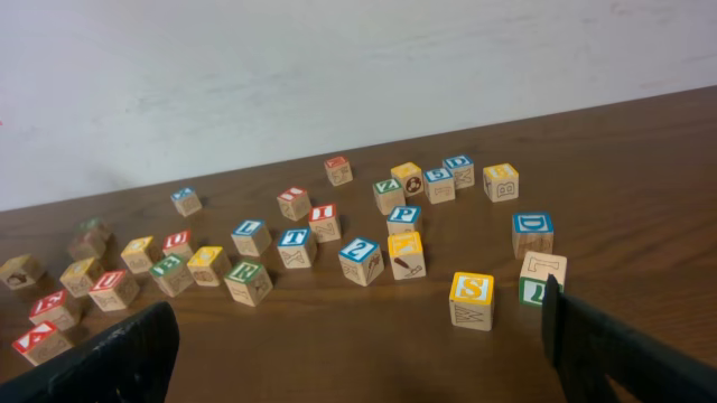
Must the end effector translate rightward to align with the block seen at (472,301)? yep
How much space is there between your fingertips and the red-faced cube seen at (325,224)? Measure in cm. Don't use digits. thirty-one centimetres
If we only count the gripper's forward direction, how far is the block seen at (472,301) from the fingertips? Measure in cm. Don't use digits. fourteen centimetres
